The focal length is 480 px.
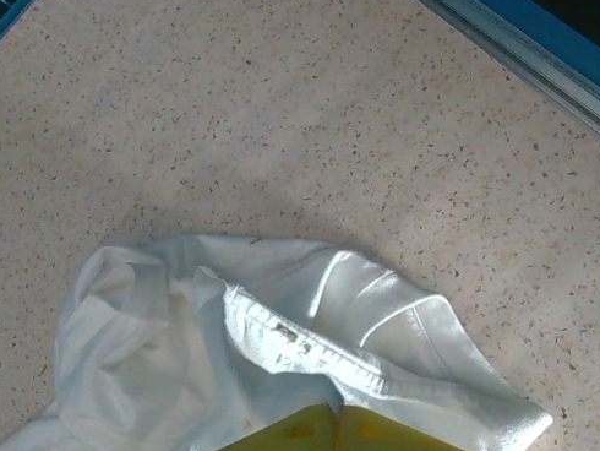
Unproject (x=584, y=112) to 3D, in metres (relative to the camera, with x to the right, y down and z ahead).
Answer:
(0.173, -0.069, 0.284)

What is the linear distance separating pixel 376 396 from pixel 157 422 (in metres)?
0.152

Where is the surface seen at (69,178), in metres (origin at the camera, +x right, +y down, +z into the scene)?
(-0.191, -0.039, 0.412)

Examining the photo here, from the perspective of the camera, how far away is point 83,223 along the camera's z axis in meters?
0.397

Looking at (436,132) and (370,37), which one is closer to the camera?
(436,132)

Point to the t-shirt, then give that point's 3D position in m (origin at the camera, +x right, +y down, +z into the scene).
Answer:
(183, 359), at (-0.078, 0.090, 0.322)

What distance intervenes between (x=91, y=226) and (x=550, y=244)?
1.105 feet

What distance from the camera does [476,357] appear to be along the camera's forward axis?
27.1 centimetres

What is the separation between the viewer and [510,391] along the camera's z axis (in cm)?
26.2

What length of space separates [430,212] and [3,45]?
0.430 meters

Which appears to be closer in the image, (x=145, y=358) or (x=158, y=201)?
(x=145, y=358)

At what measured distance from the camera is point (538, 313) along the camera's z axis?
267 millimetres

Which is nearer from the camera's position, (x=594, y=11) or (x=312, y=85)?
(x=594, y=11)

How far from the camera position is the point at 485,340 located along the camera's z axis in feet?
0.898

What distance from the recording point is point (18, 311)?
1.320ft

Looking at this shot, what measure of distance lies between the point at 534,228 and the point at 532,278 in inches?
1.19

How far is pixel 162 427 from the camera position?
1.032ft

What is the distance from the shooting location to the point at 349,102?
33.7 centimetres
